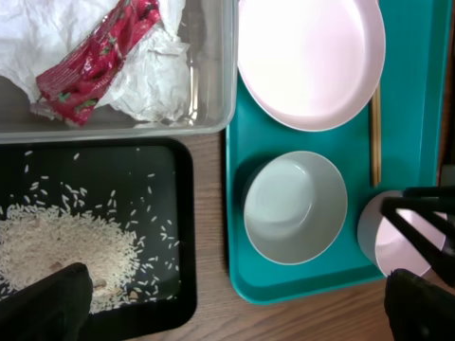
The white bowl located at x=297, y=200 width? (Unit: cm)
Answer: My estimate is 12.3 centimetres.
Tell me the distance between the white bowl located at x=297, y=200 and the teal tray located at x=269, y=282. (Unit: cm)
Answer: Just about 10.7 centimetres.
